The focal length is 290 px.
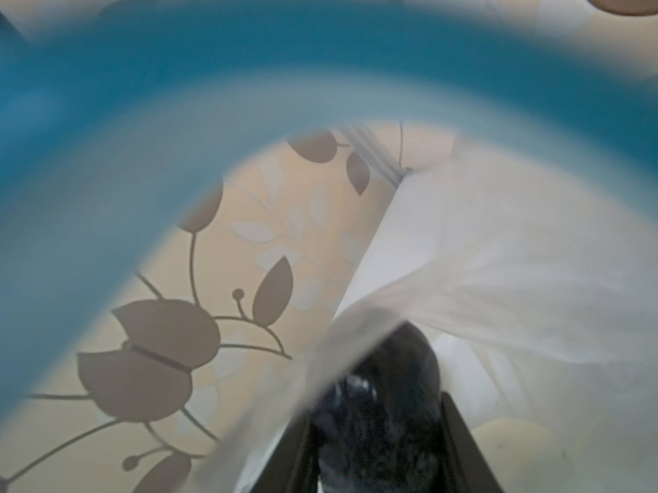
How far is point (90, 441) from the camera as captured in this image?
421mm

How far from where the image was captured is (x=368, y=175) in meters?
0.624

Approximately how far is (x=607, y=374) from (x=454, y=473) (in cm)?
19.0

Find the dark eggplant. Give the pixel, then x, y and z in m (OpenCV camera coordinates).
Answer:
(377, 414), at (0.012, 0.037, 0.068)

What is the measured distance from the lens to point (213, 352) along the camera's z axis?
48.2 cm

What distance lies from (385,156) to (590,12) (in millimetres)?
379

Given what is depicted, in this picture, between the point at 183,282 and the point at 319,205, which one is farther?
the point at 319,205

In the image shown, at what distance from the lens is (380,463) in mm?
66

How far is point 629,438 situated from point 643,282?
0.096m

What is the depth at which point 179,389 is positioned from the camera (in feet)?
1.514

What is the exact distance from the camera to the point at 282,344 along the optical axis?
529mm

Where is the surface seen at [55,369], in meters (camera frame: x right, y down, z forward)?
(-0.318, 0.136, 0.410)

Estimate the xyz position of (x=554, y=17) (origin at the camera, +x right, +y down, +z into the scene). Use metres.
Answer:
(0.239, -0.229, 0.276)

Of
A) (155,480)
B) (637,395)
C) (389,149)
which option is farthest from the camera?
(389,149)

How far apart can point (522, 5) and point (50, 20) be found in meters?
0.558

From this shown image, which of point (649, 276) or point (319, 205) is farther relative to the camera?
point (319, 205)

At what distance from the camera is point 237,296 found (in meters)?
0.500

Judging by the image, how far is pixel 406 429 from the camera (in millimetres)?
67
